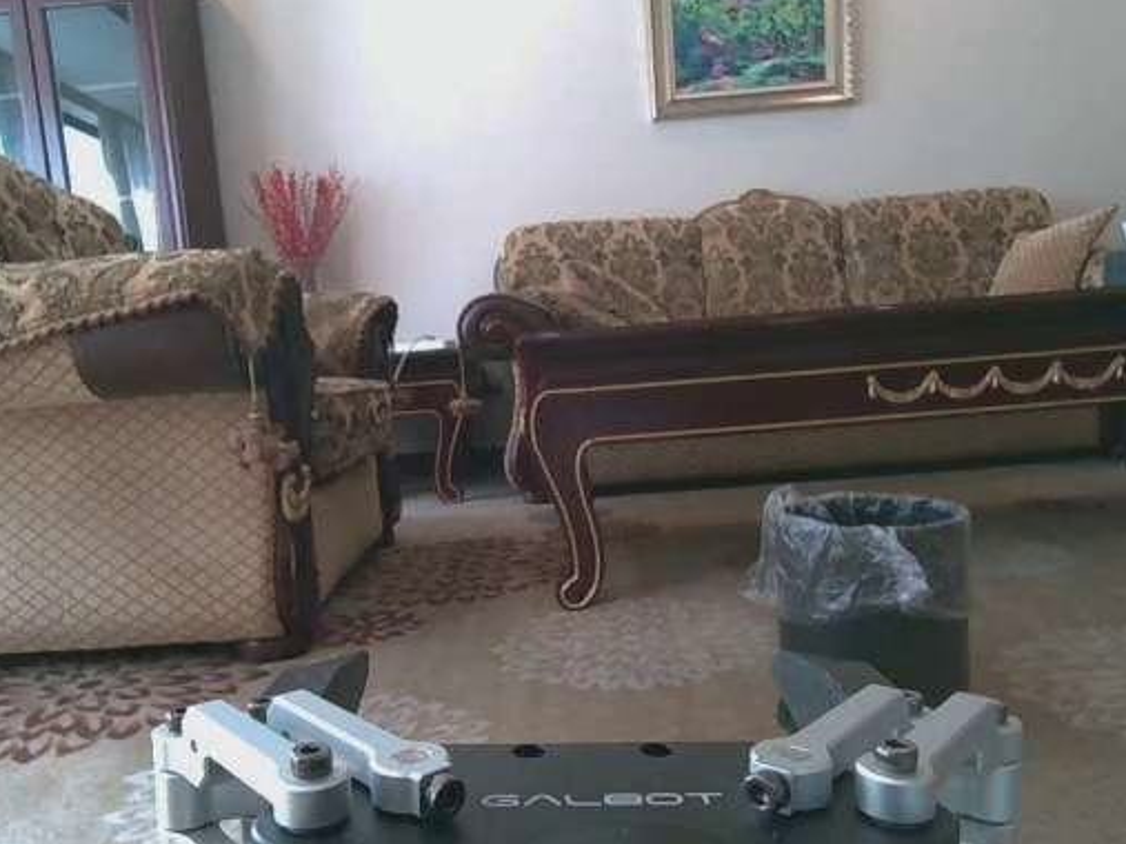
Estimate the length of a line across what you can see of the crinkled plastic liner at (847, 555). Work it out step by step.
Actual size: about 21.9 cm
Opposite edges: (763, 553), (968, 559)
Size in the image = sqrt((968 - 763)^2 + (559 - 553)^2) = 205 px
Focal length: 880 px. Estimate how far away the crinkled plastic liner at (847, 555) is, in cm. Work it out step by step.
Depth = focal length * actual size / size in the image = 880 * 21.9 / 205 = 94.0 cm
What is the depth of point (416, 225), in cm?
356.9
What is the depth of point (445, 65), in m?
3.478
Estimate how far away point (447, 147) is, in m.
3.524
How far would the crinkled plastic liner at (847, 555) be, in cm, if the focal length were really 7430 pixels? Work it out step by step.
Depth = focal length * actual size / size in the image = 7430 * 21.9 / 205 = 793.7 cm
